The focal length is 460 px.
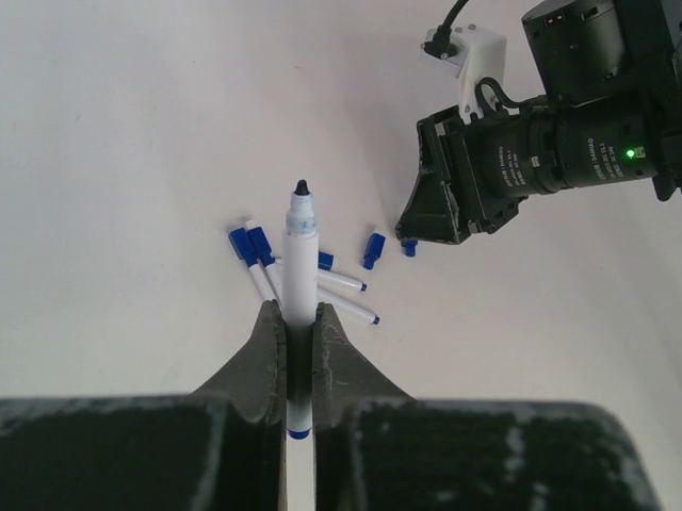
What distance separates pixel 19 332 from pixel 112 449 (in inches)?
13.23

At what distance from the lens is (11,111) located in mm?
348

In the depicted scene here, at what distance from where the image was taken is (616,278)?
0.531m

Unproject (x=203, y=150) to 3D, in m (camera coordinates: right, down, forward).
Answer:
(-0.123, -0.093, 0.398)

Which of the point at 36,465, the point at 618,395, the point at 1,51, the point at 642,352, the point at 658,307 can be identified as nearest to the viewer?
the point at 36,465

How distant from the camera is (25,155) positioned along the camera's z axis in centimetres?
33.9

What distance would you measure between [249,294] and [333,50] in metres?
0.298

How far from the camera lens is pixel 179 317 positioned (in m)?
0.339

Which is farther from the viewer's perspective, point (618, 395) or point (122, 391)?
point (618, 395)

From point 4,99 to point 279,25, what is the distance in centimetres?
27.7

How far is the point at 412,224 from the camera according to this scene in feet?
1.339

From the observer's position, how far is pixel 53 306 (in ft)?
1.015

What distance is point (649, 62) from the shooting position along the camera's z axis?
25.0 cm

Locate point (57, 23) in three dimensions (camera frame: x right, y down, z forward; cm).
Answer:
(-25.6, -20.9, 39.2)

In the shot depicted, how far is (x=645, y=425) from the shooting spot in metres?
0.468

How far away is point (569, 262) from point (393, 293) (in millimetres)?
224

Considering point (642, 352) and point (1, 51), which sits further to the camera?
point (642, 352)

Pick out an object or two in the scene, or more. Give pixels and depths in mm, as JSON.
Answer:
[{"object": "uncapped pen", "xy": [299, 250], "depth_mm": 111}]
